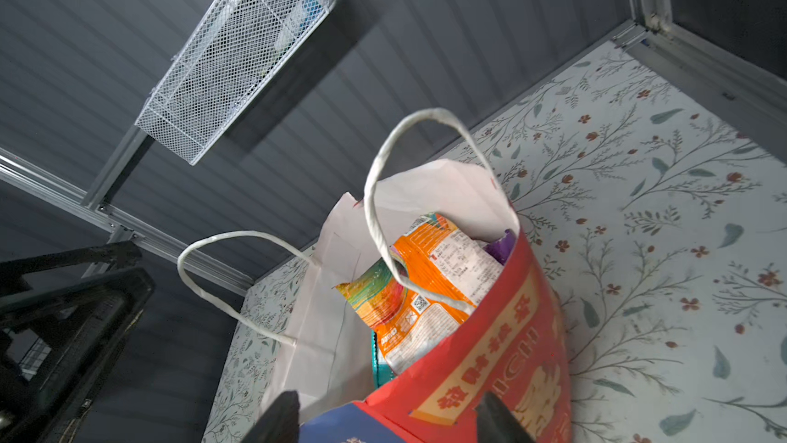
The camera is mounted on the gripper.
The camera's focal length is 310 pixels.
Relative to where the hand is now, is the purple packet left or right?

Right

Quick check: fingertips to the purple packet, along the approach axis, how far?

15.8 cm

